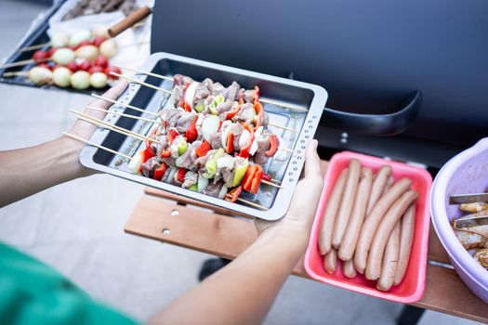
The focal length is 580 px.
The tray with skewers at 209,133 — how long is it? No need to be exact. 374 mm.
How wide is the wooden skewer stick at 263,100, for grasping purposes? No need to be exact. 3 mm.
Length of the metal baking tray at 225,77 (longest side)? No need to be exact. 337 mm.
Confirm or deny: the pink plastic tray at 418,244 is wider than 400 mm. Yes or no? No.
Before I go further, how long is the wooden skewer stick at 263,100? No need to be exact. 315 mm.
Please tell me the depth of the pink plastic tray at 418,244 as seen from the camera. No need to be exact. 901 mm.
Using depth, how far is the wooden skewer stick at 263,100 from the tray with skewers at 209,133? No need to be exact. 113 mm.
